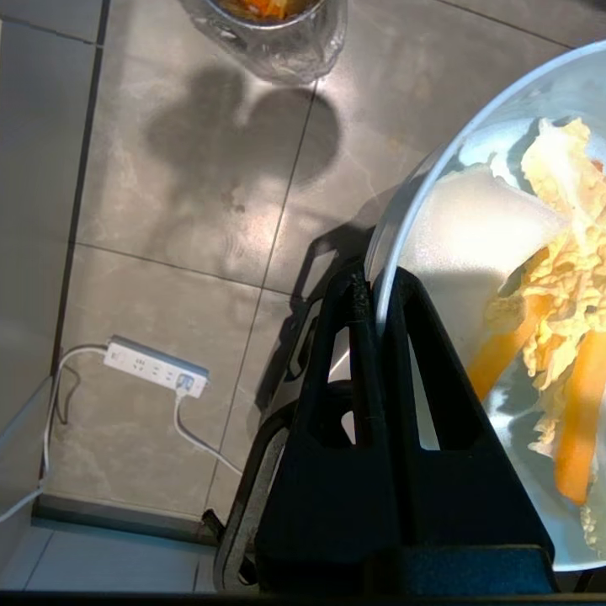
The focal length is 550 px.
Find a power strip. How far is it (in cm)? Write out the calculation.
Position in the image: (133, 358)
Edge pixels: (106, 348), (205, 385)
Size in the image = √((205 - 106)² + (385 - 348)²) = 106 px
Actual size ≈ 21.7 cm
Distance from the camera = focal length · actual size / size in the image = 550 · 21.7 / 106 = 112.6 cm
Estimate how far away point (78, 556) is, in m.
1.180
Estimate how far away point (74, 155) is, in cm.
90.0
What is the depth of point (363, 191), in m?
1.091
